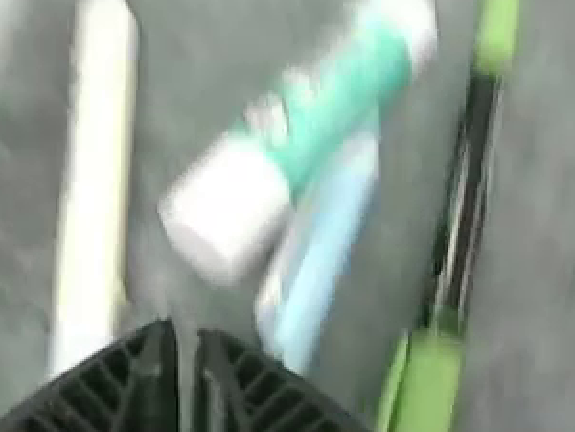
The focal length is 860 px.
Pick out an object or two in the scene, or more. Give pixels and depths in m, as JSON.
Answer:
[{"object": "light blue pen", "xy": [315, 256], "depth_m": 0.194}, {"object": "glue stick", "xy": [307, 116], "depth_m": 0.188}, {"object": "cream pen", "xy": [94, 166], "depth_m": 0.177}, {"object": "green pen", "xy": [466, 177], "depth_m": 0.216}]

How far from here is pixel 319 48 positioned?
8.40 inches

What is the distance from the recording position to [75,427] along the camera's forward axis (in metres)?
0.106

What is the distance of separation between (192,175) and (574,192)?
10.4 centimetres

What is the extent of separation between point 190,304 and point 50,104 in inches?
2.08

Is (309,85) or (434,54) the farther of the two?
(434,54)

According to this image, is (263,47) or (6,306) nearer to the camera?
(6,306)

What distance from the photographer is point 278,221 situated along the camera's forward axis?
188 mm

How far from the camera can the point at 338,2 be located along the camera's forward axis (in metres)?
0.219

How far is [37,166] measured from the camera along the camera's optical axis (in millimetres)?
181

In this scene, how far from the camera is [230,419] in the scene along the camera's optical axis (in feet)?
0.362

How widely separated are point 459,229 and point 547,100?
0.170 feet

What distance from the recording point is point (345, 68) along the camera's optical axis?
7.68 inches

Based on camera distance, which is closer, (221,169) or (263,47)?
(221,169)

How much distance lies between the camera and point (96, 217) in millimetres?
177

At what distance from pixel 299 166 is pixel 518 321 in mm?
72

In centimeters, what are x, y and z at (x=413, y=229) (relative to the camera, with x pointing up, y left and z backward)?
(-0.3, -3.0, -21.2)

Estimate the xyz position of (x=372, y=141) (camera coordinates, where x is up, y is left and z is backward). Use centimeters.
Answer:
(1.8, -2.0, -20.8)
